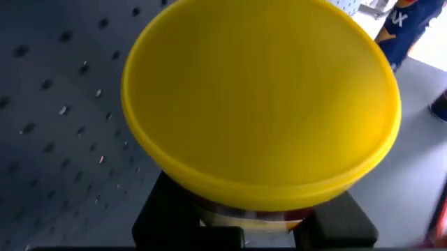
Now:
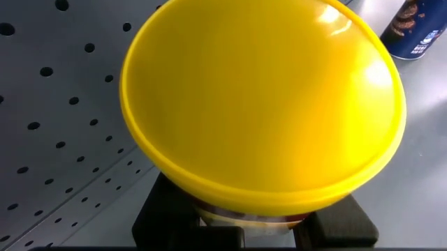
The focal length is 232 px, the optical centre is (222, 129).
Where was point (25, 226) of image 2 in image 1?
[100, 186]
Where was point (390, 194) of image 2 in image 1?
[367, 179]
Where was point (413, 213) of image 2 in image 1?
[384, 192]
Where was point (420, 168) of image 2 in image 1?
[388, 163]
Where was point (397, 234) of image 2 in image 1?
[372, 206]
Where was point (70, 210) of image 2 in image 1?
[127, 180]
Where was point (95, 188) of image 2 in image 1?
[146, 166]
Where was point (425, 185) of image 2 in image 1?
[392, 174]
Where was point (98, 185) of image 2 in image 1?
[148, 163]
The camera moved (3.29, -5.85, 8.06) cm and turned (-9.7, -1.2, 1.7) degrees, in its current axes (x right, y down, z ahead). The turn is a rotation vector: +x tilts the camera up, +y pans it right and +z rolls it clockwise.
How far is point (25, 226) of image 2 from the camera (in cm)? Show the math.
In image 1: (100, 186)
Lens distortion: small
Corrected for the turn = (100, 186) rotated by (9.7, 1.2, -1.7) degrees = (110, 149)
Parallax in x = 110 - 25 = 85 px
Pixels from centre = 110 - 222 = -112 px
Depth = (focal length * move right - pixels from centre * move ahead) / parallax = (232 * 3.29 - (-112) * 8.06) / 85 = (763.28 - (-902.72)) / 85 = 1666 / 85 = 19.6 cm
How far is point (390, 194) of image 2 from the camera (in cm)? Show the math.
In image 1: (367, 179)
Lens distortion: small
Corrected for the turn = (367, 179) rotated by (9.7, 1.2, -1.7) degrees = (372, 135)
Parallax in y = 135 - 194 = -59 px
Pixels from centre = 135 - 129 = 6 px
Depth = (focal length * move down - pixels from centre * move ahead) / parallax = (232 * (-5.85) - 6 * 8.06) / (-59) = (-1357.2 - 48.36) / (-59) = -1405.56 / (-59) = 23.8 cm
